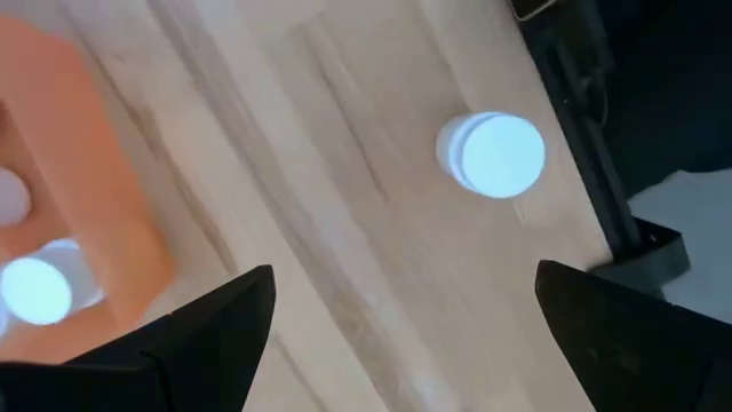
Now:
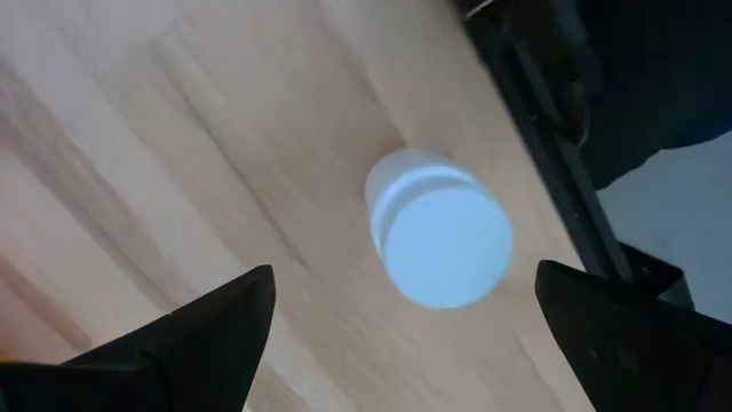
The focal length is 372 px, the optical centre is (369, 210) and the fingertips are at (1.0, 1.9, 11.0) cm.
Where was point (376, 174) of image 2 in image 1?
[447, 128]
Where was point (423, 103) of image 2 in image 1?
[486, 80]
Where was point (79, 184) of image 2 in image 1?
[239, 124]
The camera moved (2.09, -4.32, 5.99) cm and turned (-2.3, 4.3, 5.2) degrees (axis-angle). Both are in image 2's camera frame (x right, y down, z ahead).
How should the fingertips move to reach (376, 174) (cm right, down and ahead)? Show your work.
Same point in image 1: (447, 128)
Lens distortion: small
Corrected for the turn = (447, 128) rotated by (2.3, -4.3, -5.2) degrees = (411, 108)
Disparity in y = 108 - 174 = -66 px
Pixels from centre = 108 - 210 = -102 px
Depth = (focal length * move down - pixels from centre * move ahead) / disparity = (372 * (-4.32) - (-102) * 5.99) / (-66) = (-1607.04 - (-610.98)) / (-66) = -996.06 / (-66) = 15.1 cm
Right of the camera = (x - centre x) * depth / focal length = (376 - 369) * 15.1 / 372 = 0.3 cm
Down from the camera = (y - centre y) * depth / focal length = (174 - 210) * 15.1 / 372 = -1.5 cm
Offset = (right, down, depth) - fingertips = (0.3, -1.5, 15.1) - (1.0, 1.9, 11.0) = (-0.7, -3.4, 4.1) cm
Between the fingers? no
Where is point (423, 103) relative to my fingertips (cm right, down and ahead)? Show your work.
Same point in image 1: (486, 80)
Lens distortion: small
Corrected for the turn = (486, 80) rotated by (2.3, -4.3, -5.2) degrees = (445, 57)
Disparity in y = 57 - 103 = -46 px
Pixels from centre = 57 - 210 = -153 px
Depth = (focal length * move down - pixels from centre * move ahead) / disparity = (372 * (-4.32) - (-153) * 5.99) / (-46) = (-1607.04 - (-916.47)) / (-46) = -690.57 / (-46) = 15.0 cm
Right of the camera = (x - centre x) * depth / focal length = (423 - 369) * 15.0 / 372 = 2.2 cm
Down from the camera = (y - centre y) * depth / focal length = (103 - 210) * 15.0 / 372 = -4.3 cm
Offset = (right, down, depth) - fingertips = (2.2, -4.3, 15.0) - (1.0, 1.9, 11.0) = (1.2, -6.2, 4.0) cm
Between the fingers? no
